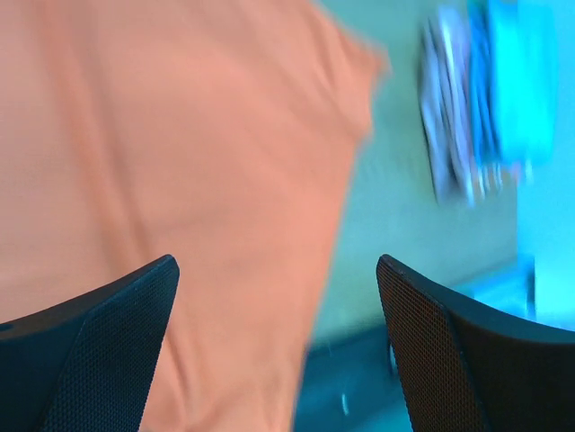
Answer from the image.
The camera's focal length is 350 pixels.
depth offset the spot at (75, 17) relative to the spot at (420, 283) - 14.2 cm
d(the spot at (464, 242), the spot at (420, 283)) - 49.6 cm
3D distance between the spot at (546, 226) and the spot at (75, 17) - 75.7 cm
